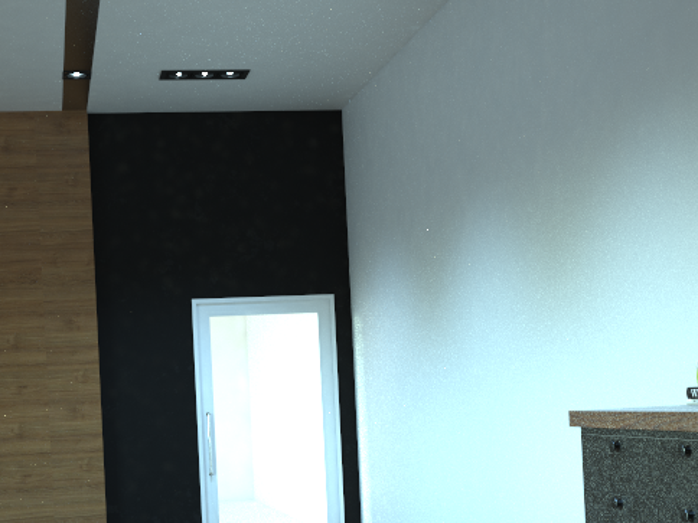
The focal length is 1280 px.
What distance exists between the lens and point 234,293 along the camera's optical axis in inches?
417

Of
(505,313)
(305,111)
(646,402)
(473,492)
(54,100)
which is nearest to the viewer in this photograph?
(646,402)

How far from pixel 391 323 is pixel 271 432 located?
1.68m

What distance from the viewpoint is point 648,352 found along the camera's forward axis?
557cm

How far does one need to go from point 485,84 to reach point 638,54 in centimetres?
192

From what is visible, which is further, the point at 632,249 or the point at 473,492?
the point at 473,492

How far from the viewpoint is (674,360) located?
5.35 meters

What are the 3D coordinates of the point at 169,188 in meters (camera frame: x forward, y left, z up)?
(10.56, 1.48, 0.60)

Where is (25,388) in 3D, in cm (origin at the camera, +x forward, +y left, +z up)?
(1001, 259, -100)

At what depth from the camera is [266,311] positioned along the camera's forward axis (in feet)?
34.9

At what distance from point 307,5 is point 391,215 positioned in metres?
2.01

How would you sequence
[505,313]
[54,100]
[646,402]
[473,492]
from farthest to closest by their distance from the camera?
[54,100] → [473,492] → [505,313] → [646,402]

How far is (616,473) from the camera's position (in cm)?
416

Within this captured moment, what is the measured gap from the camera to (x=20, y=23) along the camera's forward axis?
798cm

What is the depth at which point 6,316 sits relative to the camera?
1004 cm

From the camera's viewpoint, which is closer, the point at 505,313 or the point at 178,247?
the point at 505,313

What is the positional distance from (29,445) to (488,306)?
432 cm

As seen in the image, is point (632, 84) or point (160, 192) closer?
point (632, 84)

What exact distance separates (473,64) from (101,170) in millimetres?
3899

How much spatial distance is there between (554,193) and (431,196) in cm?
205

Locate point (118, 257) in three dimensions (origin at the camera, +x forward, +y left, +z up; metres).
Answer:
(10.40, 1.88, 0.04)

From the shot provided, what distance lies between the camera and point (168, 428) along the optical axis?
33.9ft

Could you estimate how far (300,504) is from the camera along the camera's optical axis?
10.5 m
